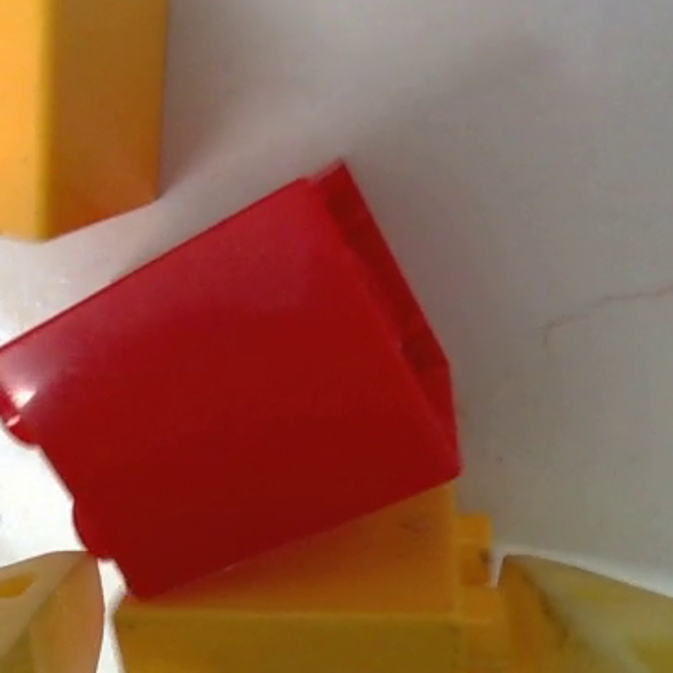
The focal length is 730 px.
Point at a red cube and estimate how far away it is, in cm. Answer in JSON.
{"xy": [235, 402], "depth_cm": 7.0}
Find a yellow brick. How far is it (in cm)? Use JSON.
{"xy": [315, 657], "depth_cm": 7.5}
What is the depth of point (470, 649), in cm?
7.5
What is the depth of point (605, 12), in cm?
8.3
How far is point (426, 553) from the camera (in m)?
0.081
